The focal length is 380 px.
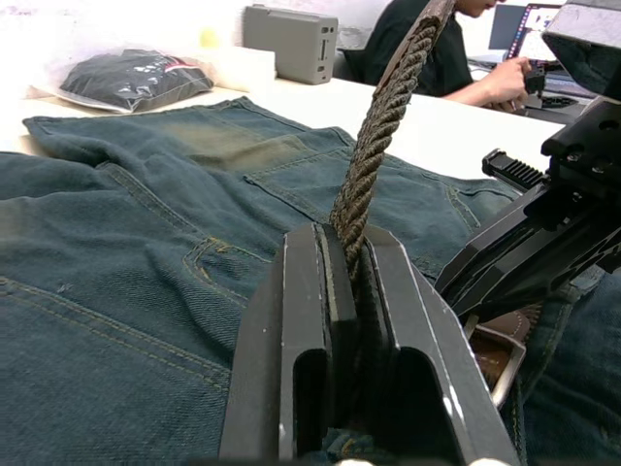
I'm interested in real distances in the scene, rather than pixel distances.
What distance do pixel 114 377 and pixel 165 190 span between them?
0.529 feet

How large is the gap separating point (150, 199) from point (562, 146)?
24.9cm

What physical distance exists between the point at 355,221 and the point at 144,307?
0.502ft

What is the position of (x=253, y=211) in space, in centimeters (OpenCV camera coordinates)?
(-4.1, -1.5, 28.6)

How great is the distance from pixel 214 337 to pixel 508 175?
16.6 cm

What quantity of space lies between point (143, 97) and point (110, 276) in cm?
37.9

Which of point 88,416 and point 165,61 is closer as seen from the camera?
point 88,416

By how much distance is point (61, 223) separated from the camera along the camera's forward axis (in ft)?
0.807

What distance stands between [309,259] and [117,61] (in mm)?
622

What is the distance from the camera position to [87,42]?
22.47 inches

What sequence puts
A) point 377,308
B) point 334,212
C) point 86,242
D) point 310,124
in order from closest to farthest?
1. point 377,308
2. point 334,212
3. point 86,242
4. point 310,124

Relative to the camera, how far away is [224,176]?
1.120ft

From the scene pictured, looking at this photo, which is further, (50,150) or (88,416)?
(50,150)

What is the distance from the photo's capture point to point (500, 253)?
0.501ft

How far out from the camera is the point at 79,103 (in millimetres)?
504

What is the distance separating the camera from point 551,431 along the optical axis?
15.0cm

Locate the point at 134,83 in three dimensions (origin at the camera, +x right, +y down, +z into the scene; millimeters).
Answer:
(-239, -204, 520)

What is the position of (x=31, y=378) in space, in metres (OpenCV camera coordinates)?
(-0.113, 0.060, 0.154)

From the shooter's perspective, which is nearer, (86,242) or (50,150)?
(86,242)

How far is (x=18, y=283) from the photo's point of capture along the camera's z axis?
0.659 ft

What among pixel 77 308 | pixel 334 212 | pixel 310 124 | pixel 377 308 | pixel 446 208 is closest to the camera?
pixel 377 308

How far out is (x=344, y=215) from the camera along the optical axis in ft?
0.259

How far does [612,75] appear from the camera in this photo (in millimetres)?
126
